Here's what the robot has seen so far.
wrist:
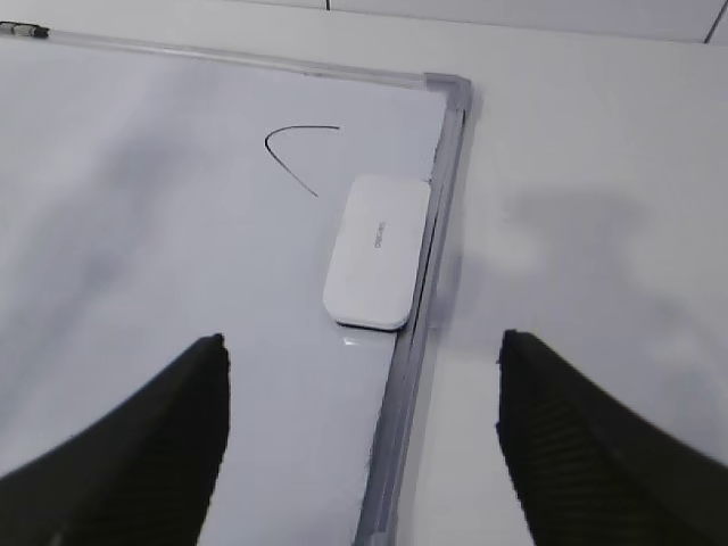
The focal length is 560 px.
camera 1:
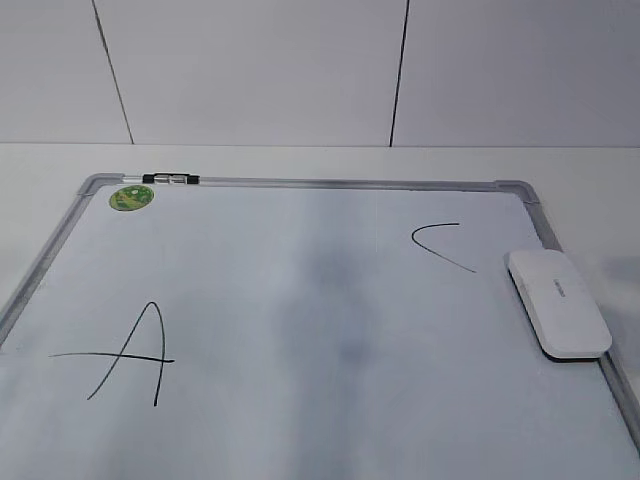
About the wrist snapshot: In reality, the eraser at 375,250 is 6.0 cm wide.
